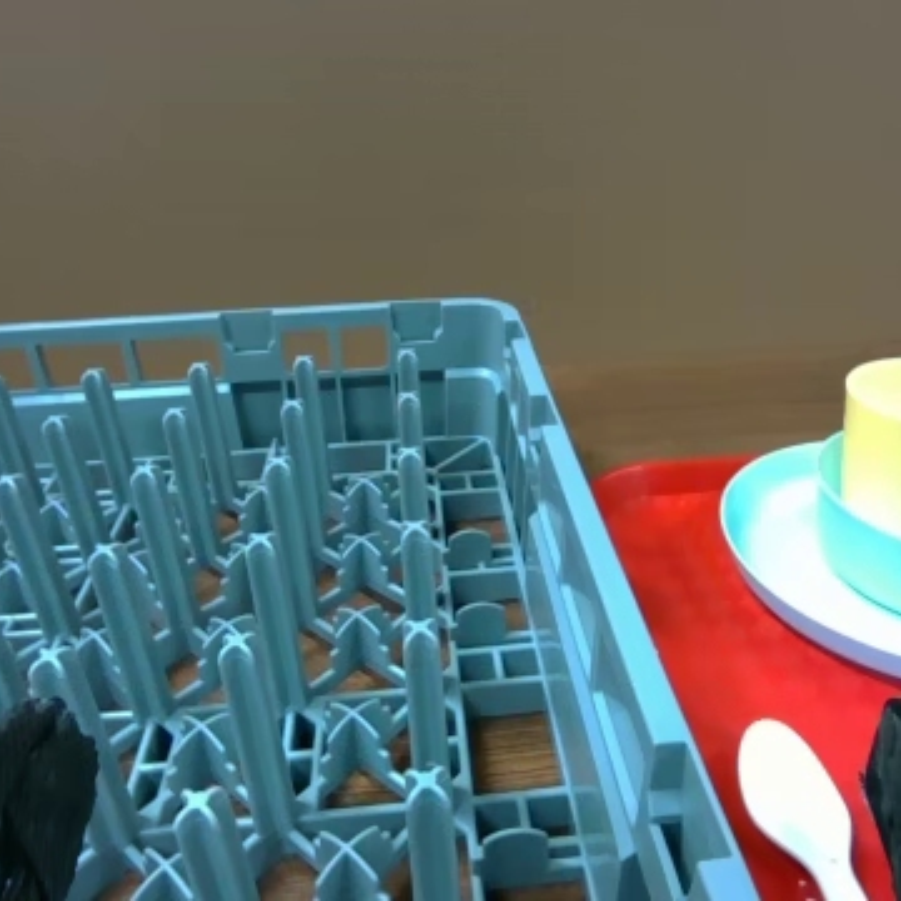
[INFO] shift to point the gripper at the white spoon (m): right: 0.11, down: 0.15
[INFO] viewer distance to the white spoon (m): 0.28
